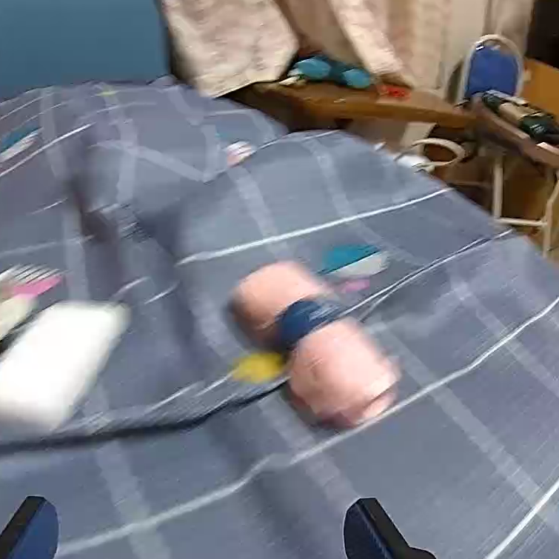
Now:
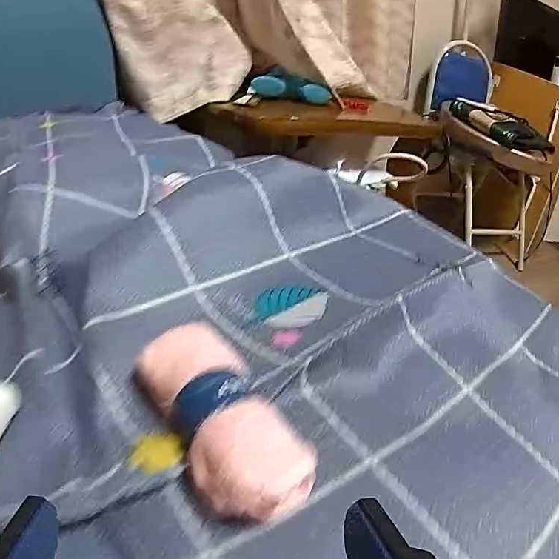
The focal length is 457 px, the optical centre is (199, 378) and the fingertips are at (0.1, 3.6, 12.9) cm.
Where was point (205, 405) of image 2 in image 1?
[301, 326]
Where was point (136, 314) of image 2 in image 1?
[227, 255]
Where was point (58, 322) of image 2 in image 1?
[146, 263]
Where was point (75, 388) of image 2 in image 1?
[175, 315]
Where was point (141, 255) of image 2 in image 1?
[228, 206]
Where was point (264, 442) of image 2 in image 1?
[353, 358]
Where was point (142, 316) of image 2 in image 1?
[233, 257]
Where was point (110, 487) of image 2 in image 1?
[218, 394]
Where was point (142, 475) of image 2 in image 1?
[248, 385]
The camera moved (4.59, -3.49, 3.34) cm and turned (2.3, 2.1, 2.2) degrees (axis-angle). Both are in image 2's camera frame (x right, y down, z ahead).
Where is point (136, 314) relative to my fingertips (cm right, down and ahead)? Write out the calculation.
Same point in image 1: (227, 255)
Lens distortion: small
Without the rotation = (227, 255) rotated by (-2.3, -2.1, -2.2) degrees = (206, 274)
Disparity in x = 206 - 136 = 70 px
Pixels from centre = 206 - 199 = 7 px
Depth = (focal length * move right - pixels from centre * move ahead) / disparity = (457 * 4.59 - 7 * 3.34) / 70 = (2097.63 - 23.38) / 70 = 2074.25 / 70 = 29.6 cm
Right of the camera = (x - centre x) * depth / focal length = (136 - 199) * 29.6 / 457 = -4.1 cm
Down from the camera = (y - centre y) * depth / focal length = (314 - 378) * 29.6 / 457 = -4.1 cm
Offset = (right, down, depth) - fingertips = (-4.1, -4.1, 29.6) - (0.1, 3.6, 12.9) = (-4.2, -7.7, 16.7) cm
Is that point where the fingertips would close? no
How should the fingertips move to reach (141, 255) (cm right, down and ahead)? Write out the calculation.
Same point in image 1: (228, 206)
Lens distortion: small
Without the rotation = (228, 206) rotated by (-2.3, -2.1, -2.2) degrees = (205, 226)
Disparity in x = 205 - 141 = 64 px
Pixels from centre = 205 - 199 = 6 px
Depth = (focal length * move right - pixels from centre * move ahead) / disparity = (457 * 4.59 - 6 * 3.34) / 64 = (2097.63 - 20.04) / 64 = 2077.59 / 64 = 32.5 cm
Right of the camera ≈ -4.2 cm
Down from the camera ≈ -9.0 cm
Offset = (right, down, depth) - fingertips = (-4.2, -9.0, 32.5) - (0.1, 3.6, 12.9) = (-4.3, -12.6, 19.6) cm
Is that point where the fingertips would close? no
